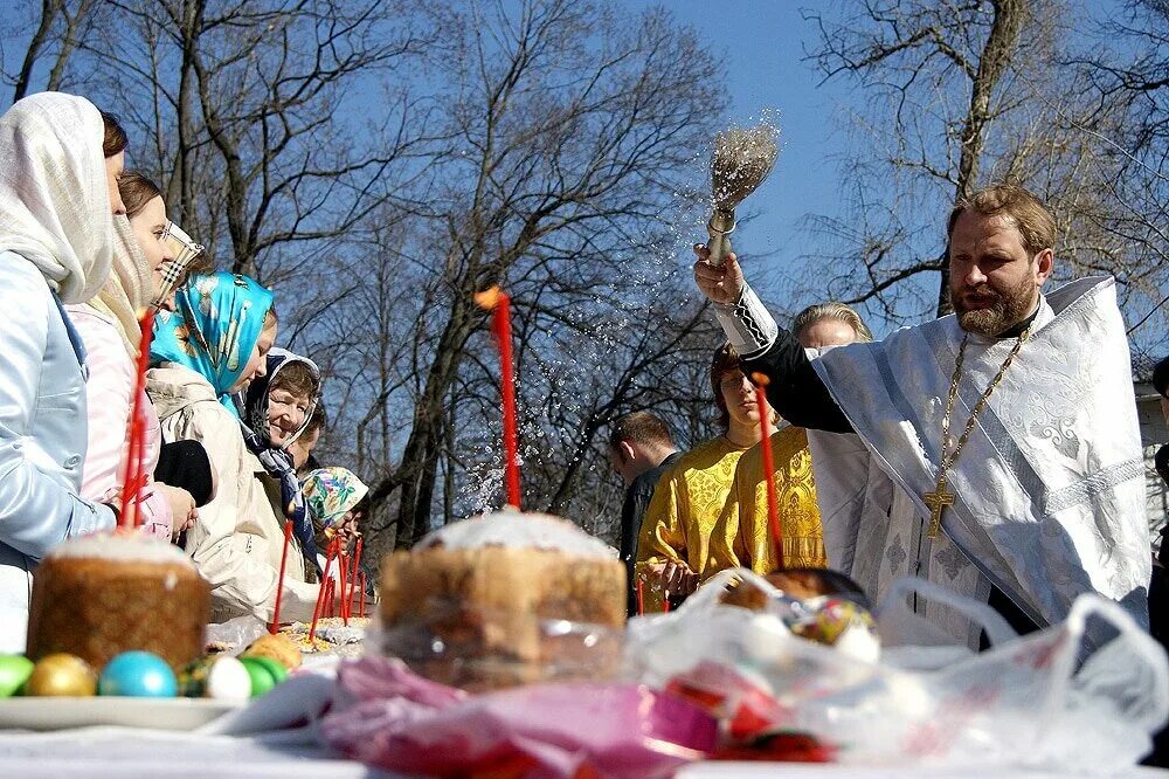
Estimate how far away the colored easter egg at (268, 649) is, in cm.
179.8
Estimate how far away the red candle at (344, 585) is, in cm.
392.9
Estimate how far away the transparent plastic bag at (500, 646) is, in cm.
118.7
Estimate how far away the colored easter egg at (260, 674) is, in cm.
159.2
